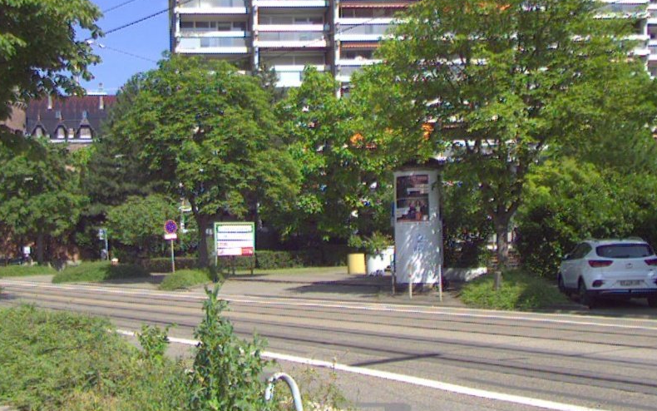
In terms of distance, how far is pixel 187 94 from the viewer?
3808 centimetres

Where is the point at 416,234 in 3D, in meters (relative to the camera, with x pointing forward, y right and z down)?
(27.39, 2.79, 0.93)

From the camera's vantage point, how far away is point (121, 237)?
64.3m

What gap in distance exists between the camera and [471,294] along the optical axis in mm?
22627

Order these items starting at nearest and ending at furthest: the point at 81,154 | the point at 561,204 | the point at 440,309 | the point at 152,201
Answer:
1. the point at 440,309
2. the point at 561,204
3. the point at 152,201
4. the point at 81,154

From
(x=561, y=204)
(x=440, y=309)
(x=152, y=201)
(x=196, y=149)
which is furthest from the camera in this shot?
(x=152, y=201)

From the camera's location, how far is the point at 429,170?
27.6m

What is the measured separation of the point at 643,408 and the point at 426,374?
2.45 meters

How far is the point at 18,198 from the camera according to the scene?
62.1 meters

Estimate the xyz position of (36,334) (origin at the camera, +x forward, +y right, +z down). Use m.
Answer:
(9.29, -3.46, 1.47)

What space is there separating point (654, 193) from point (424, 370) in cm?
2160

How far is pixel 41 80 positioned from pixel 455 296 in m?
13.6

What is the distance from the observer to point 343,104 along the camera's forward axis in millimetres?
47704

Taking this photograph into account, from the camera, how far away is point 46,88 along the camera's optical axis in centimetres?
1336

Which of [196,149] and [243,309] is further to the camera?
[196,149]

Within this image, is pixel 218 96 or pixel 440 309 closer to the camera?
pixel 440 309

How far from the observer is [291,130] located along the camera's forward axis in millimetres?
49886

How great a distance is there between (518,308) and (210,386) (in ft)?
48.2

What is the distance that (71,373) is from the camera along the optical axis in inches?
312

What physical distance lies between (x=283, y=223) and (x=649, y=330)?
1455 inches

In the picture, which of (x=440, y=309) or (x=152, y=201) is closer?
(x=440, y=309)

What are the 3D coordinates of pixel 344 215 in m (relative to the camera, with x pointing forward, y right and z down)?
(50.47, 0.85, 0.58)

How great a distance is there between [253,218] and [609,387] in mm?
50743
